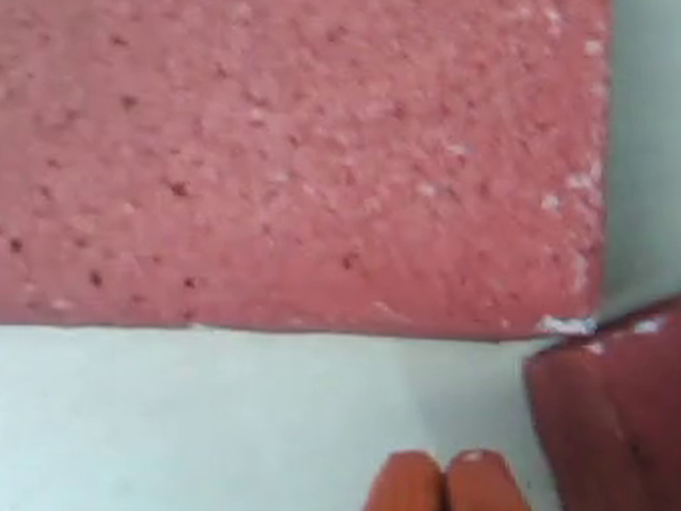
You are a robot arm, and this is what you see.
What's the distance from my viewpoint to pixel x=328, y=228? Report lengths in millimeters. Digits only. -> 145
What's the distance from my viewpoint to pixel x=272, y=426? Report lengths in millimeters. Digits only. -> 189
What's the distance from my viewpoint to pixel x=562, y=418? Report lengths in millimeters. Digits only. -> 170
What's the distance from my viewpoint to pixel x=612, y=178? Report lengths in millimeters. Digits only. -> 202
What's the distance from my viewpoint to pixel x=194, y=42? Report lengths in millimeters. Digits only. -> 147
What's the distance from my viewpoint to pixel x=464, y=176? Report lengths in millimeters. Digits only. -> 147
